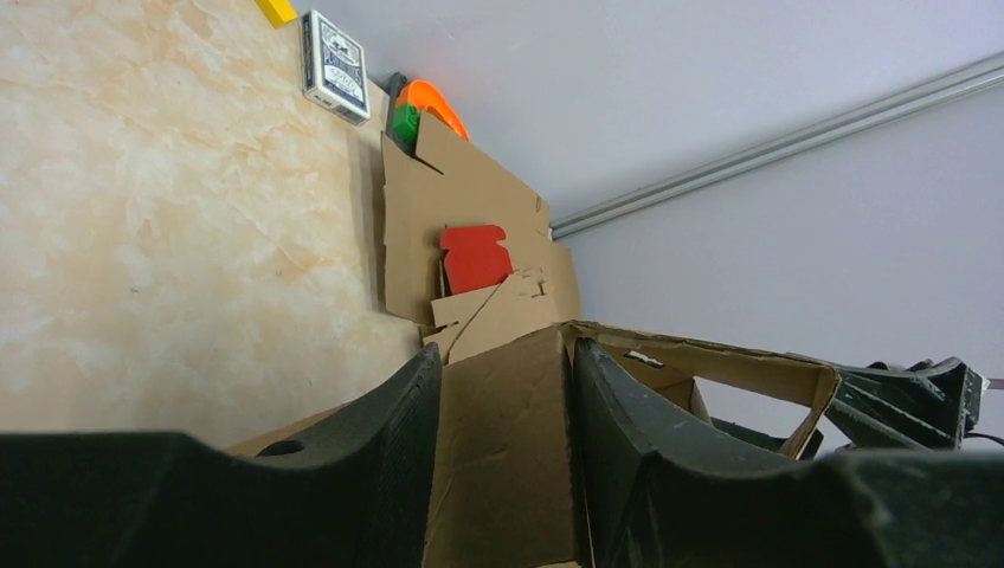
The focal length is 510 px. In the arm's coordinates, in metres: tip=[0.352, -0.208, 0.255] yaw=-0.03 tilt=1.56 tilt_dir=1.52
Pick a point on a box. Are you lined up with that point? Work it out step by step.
Box: pixel (333, 52)
Where the gripper would land if it went straight down: (88, 482)
Gap right in the picture ≈ 0.007 m
Gap up in the picture ≈ 0.397 m
Picture right, in the arm's axes = (cos(yaw), sin(yaw)) = (cos(-0.03), sin(-0.03)) = (1.000, -0.030)
Picture up, in the arm's axes = (-sin(yaw), cos(yaw)) = (0.030, 1.000)
Move = gap right × picture right + gap up × picture up = 0.007 × (1.000, -0.030) + 0.397 × (0.030, 1.000) = (0.019, 0.397) m
New position = tip + move = (0.352, -0.208) + (0.019, 0.397) = (0.371, 0.189) m
Length of the move = √(0.019² + 0.397²) = 0.397 m
Lined up (within 0.02 m)? 0.397 ≥ 0.02, so no
